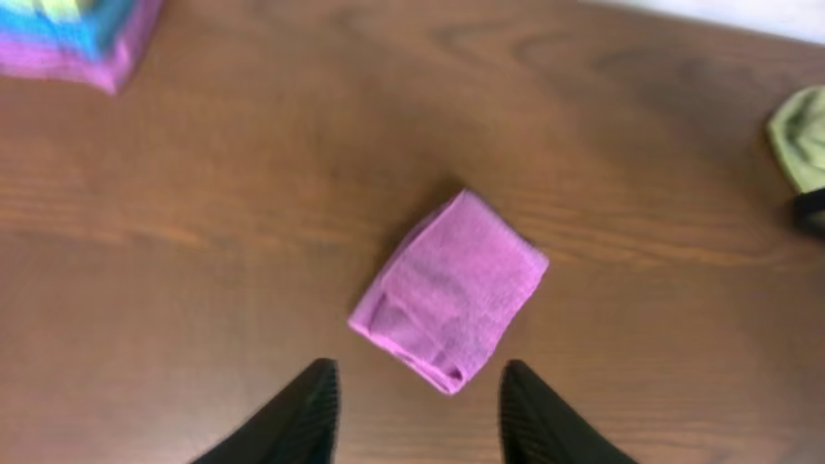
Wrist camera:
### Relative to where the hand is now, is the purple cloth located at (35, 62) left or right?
left

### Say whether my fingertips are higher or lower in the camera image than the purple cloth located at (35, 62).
lower

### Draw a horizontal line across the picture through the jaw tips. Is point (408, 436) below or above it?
below

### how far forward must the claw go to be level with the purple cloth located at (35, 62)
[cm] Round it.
30 centimetres

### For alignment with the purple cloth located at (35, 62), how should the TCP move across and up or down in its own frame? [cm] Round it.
32 centimetres to the left, 5 centimetres up

